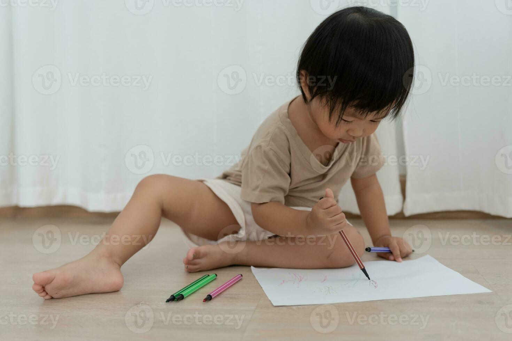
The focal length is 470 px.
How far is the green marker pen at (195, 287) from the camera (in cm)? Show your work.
Edge pixels: (175, 300), (216, 274)
Actual span across the line of sight ~ 8.2 cm
Span in the image = sqrt((216 - 175)**2 + (300 - 274)**2) = 49 px
Distance = focal length * actual span / span in the image = 470 * 8.2 / 49 = 78.7 cm
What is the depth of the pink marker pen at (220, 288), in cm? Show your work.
Edge pixels: (203, 301), (242, 275)
Actual span across the line of sight ~ 7.9 cm
Span in the image = sqrt((242 - 203)**2 + (301 - 275)**2) = 47 px
Distance = focal length * actual span / span in the image = 470 * 7.9 / 47 = 79.0 cm
